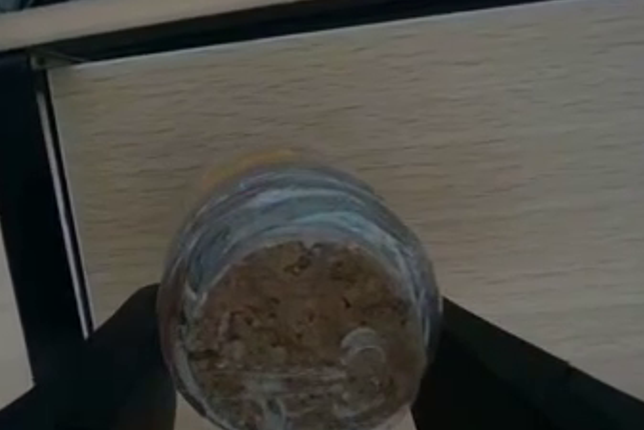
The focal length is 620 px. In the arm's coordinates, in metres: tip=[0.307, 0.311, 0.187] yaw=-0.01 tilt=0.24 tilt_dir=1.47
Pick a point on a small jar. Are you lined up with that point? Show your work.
Small jar: pixel (299, 301)
Where the gripper would land: (298, 316)
Gap right in the image ~ -0.003 m
Gap up in the image ~ 0.010 m
Image right, in the arm's axes = (cos(yaw), sin(yaw)) = (cos(-0.01), sin(-0.01)) = (1.000, -0.010)
Image up, in the arm's axes = (-sin(yaw), cos(yaw)) = (0.010, 1.000)
Move = gap right * image right + gap up * image up = -0.003 * (1.000, -0.010) + 0.010 * (0.010, 1.000) = (-0.003, 0.010) m
Target = tip + move = (0.307, 0.311) + (-0.003, 0.010) = (0.304, 0.321) m
Distance to move = sqrt((-0.003)**2 + 0.010**2) = 0.010 m
Lined up (within 0.02 m)? 0.010 < 0.02, so yes
